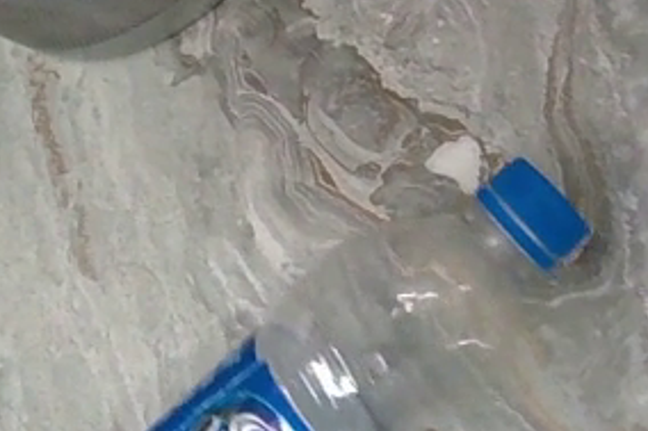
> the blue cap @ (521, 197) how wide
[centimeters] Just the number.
1.8
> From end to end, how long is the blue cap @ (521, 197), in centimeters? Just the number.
3.0
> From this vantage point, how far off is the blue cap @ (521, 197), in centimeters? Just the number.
25.1
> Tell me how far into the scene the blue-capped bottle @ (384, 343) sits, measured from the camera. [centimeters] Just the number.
27.9
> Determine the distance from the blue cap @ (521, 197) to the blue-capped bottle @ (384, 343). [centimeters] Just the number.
6.6
